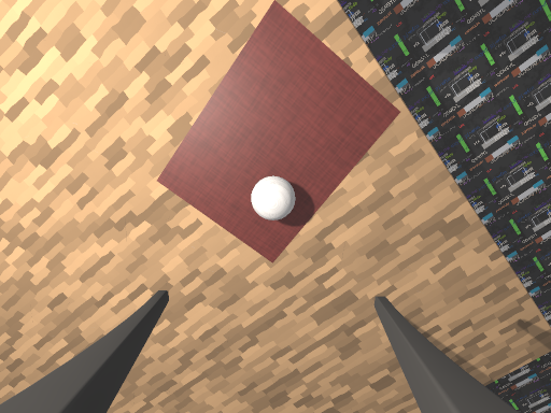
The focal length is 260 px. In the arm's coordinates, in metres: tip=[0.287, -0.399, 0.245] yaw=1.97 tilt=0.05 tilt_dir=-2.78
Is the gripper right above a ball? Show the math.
Ball: at (272, 198)
Where the gripper would land: (276, 205)
Error right in the image ≈ -0.005 m
Error up in the image ≈ 0.009 m
Image right, in the arm's axes = (cos(yaw), sin(yaw)) = (cos(1.97), sin(1.97)) = (-0.389, 0.921)
Image up, in the arm's axes = (-sin(yaw), cos(yaw)) = (-0.921, -0.389)
Move = error right × image right + error up × image up = -0.005 × (-0.389, 0.921) + 0.009 × (-0.921, -0.389) = (-0.006, -0.008) m
Target = tip + move = (0.287, -0.399) + (-0.006, -0.008) = (0.281, -0.407) m
Distance to move = √((-0.006)² + (-0.008)²) = 0.010 m
Lined up (within 0.02 m)? 0.010 < 0.02, so yes
